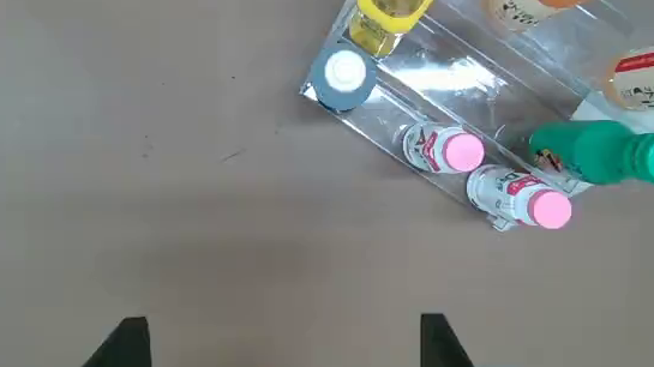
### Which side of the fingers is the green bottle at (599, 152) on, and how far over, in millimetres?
right by 276mm

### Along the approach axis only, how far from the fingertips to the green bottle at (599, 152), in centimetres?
28.6cm

